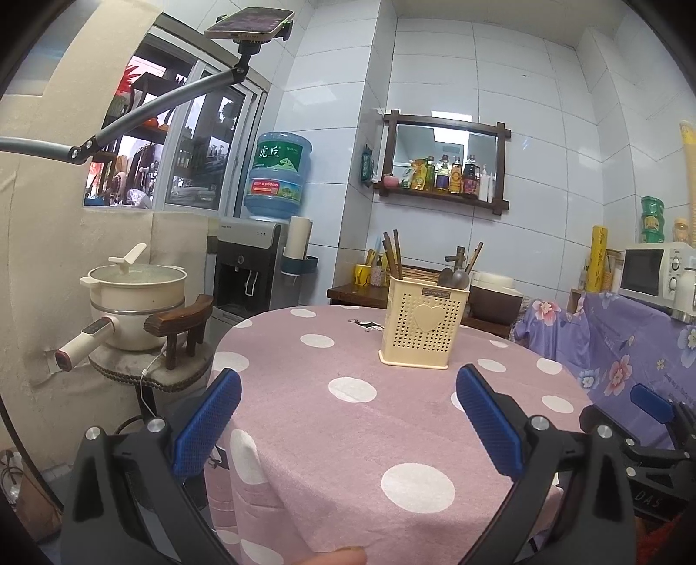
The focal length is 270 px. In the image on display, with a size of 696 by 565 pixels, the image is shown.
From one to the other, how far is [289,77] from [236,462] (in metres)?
1.791

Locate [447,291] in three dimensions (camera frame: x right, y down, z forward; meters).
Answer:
(0.173, -0.001, 0.447)

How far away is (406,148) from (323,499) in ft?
5.481

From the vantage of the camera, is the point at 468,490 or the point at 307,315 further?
the point at 307,315

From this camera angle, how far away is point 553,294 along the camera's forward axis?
4.002ft

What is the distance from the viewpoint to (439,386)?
405 millimetres

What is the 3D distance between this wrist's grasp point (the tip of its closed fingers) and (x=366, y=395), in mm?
255

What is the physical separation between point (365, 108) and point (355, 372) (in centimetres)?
130.1

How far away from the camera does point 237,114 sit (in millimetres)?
1046

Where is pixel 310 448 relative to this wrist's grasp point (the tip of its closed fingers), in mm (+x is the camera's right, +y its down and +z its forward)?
(-38, 123, 105)

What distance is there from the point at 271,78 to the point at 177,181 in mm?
808

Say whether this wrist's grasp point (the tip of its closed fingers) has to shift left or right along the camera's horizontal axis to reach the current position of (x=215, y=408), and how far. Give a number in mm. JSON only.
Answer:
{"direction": "left", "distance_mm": 48}

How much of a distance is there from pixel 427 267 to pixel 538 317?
717mm

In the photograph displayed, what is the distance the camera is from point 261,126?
1.168 metres

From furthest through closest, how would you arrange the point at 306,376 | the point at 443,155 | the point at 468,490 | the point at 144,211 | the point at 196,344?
1. the point at 443,155
2. the point at 144,211
3. the point at 196,344
4. the point at 306,376
5. the point at 468,490

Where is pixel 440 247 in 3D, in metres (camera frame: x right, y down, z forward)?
(0.517, -0.255, 1.433)

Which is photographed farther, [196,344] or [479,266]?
[479,266]

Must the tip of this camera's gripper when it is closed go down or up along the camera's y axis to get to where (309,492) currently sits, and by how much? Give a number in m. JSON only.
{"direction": "down", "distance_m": 0.138}

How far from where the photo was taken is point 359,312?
32.92 inches

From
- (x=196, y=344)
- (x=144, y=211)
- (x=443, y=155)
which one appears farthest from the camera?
(x=443, y=155)

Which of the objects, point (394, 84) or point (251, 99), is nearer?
point (251, 99)

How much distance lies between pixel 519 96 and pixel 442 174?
87.7 cm

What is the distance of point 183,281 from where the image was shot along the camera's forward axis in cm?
59.7

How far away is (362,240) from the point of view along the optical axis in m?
1.509

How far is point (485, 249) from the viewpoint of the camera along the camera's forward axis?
134.6 cm

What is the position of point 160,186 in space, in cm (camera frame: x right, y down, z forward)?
(-72.6, -40.7, 77.8)

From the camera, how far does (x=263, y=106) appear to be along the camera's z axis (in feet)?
3.706
